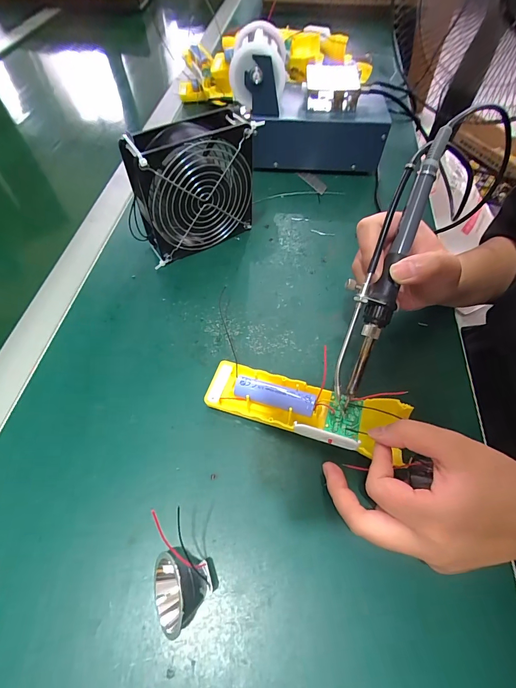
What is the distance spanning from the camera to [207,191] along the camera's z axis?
337 millimetres

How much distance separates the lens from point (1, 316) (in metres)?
1.036

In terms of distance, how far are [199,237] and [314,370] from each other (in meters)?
0.200

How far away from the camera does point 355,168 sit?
1.516ft

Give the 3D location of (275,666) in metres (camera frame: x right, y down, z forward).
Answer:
(0.011, 0.198, 0.204)

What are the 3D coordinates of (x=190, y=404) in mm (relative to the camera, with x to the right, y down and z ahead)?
(-59, 53, 291)

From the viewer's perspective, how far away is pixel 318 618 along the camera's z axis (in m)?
0.215

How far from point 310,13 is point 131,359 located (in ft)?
2.996

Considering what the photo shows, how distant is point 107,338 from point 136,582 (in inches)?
8.12

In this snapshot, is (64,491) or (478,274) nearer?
(64,491)

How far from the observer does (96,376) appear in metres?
0.304

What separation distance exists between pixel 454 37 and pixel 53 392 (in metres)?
0.825

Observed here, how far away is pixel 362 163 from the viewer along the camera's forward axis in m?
0.454

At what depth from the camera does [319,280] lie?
1.213 feet

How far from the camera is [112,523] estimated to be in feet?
0.793

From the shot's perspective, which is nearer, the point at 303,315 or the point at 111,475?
the point at 111,475

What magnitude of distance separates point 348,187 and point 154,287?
0.991 feet

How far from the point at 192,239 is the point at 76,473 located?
25.6cm

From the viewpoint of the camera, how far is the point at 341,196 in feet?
1.474

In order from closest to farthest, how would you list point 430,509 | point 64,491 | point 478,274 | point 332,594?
point 430,509, point 332,594, point 64,491, point 478,274

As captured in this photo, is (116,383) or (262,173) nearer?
(116,383)

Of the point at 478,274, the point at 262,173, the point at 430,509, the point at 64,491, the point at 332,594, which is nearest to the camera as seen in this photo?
the point at 430,509

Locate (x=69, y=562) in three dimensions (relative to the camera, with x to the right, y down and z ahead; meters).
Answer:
(-0.131, 0.152, 0.231)
